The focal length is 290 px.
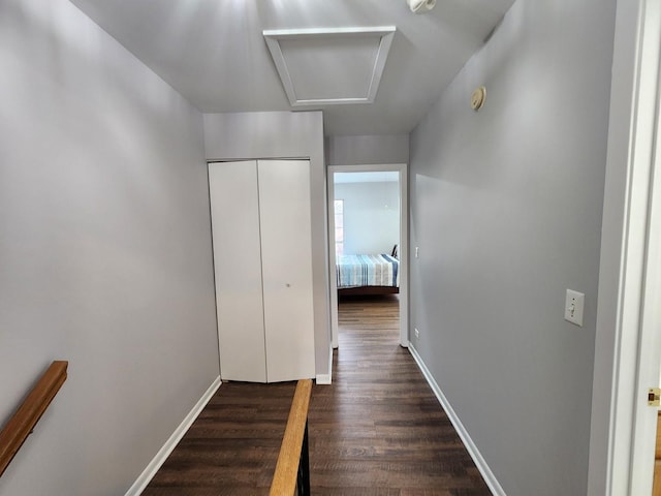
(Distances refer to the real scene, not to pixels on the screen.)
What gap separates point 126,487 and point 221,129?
247 cm

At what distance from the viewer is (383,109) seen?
8.05 ft

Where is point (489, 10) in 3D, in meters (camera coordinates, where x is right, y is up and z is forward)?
(0.73, 1.09, 1.32)

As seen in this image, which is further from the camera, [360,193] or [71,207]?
[360,193]

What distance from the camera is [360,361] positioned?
305 cm

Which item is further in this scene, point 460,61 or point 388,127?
point 388,127

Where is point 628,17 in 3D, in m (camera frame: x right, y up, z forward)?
(0.81, 0.63, 0.78)

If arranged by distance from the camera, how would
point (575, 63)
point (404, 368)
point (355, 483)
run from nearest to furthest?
point (575, 63), point (355, 483), point (404, 368)

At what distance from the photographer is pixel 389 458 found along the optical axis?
1786mm

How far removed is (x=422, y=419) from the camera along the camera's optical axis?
6.99 feet

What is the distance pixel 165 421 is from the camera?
186 cm

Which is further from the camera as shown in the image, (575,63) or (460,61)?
(460,61)

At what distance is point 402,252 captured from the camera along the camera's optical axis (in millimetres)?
3289

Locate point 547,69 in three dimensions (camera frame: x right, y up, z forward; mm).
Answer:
(833, 682, 1100)

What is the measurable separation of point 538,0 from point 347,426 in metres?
2.55

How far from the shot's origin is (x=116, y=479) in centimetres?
143

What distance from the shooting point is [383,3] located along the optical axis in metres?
1.27

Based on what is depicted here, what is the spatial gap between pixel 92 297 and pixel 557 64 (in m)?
2.15

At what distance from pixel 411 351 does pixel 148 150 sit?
3.04m

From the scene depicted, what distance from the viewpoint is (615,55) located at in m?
0.82

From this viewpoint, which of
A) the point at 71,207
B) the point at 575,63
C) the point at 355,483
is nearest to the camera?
the point at 575,63

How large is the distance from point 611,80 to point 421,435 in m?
2.11

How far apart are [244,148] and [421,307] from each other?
221 centimetres
